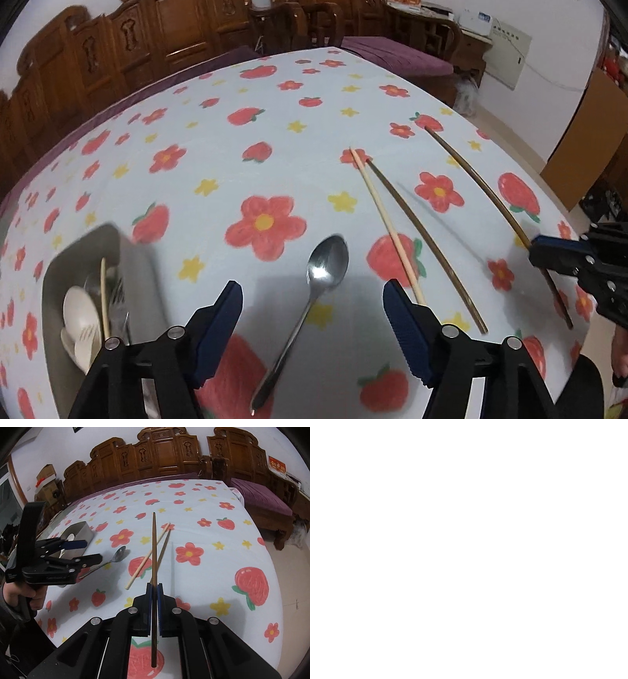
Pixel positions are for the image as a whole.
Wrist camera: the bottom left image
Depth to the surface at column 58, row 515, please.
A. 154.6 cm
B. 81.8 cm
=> B. 81.8 cm
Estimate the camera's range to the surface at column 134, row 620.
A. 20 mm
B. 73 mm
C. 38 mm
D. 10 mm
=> B. 73 mm
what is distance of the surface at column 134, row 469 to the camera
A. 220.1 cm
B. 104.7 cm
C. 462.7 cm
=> B. 104.7 cm
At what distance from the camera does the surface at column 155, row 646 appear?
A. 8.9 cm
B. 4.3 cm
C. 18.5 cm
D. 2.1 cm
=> A. 8.9 cm
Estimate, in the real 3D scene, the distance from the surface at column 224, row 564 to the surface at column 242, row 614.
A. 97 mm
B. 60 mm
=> A. 97 mm
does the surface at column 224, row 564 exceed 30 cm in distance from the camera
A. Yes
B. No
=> B. No
